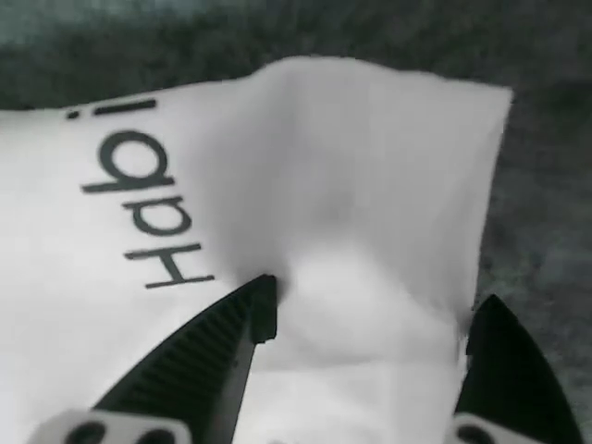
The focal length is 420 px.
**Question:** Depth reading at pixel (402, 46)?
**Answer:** 9.4 cm

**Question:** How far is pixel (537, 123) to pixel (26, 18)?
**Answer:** 12.1 cm

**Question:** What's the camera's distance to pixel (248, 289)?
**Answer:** 12.1 cm

